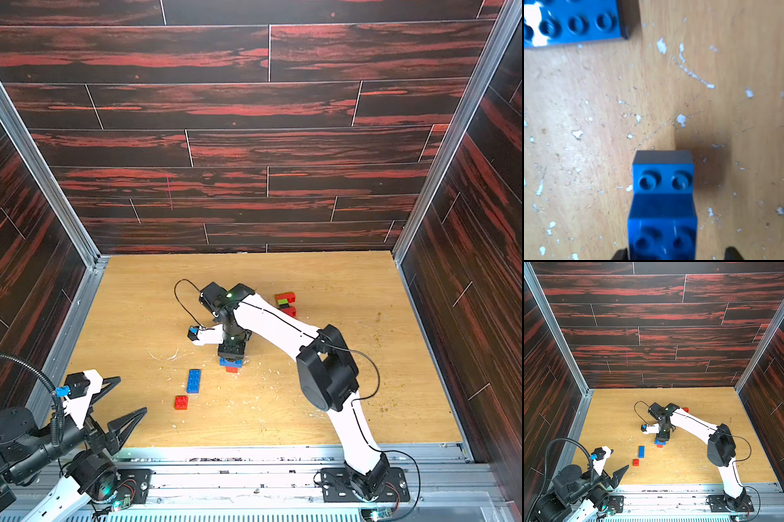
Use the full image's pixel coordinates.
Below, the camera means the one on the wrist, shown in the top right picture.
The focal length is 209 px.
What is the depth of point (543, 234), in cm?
18.4
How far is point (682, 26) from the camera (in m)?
0.136
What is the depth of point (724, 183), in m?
0.173
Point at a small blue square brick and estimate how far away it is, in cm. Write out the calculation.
Pixel: (663, 247)
Edges: (628, 216), (696, 216)
Span in pixels = 696 - 628 = 68 px
True span ≈ 3.1 cm
Depth = focal length * true span / span in pixels = 209 * 3.1 / 68 = 9.5 cm
